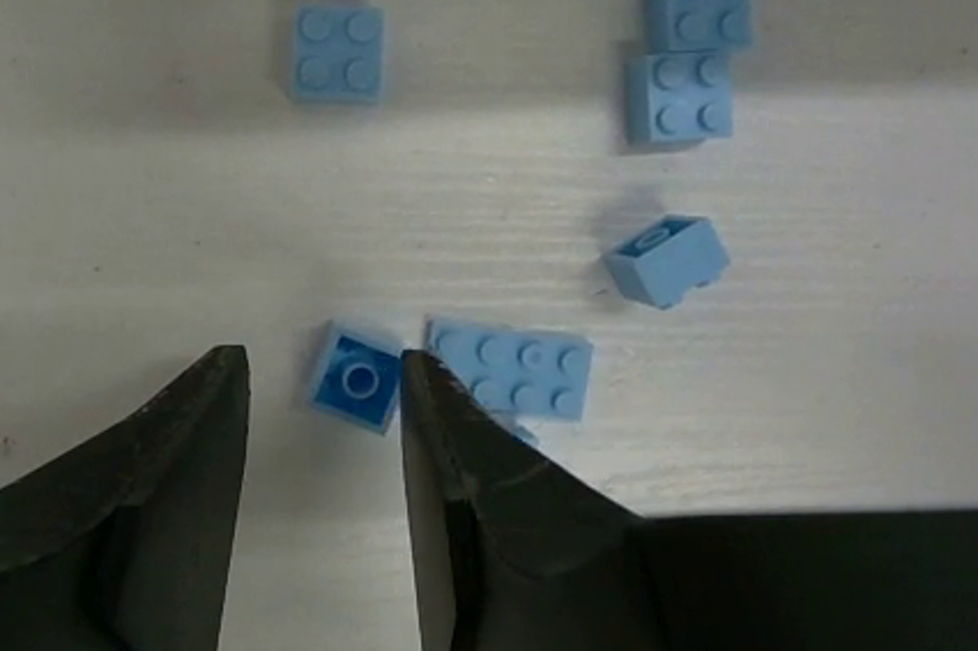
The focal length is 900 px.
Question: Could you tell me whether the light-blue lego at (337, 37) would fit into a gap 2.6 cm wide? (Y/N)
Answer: Y

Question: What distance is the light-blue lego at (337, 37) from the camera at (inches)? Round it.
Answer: I'd estimate 6 in.

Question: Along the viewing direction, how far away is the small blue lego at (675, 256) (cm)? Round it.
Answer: Around 16 cm.

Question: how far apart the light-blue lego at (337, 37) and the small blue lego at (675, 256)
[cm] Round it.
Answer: Best guess: 7 cm.

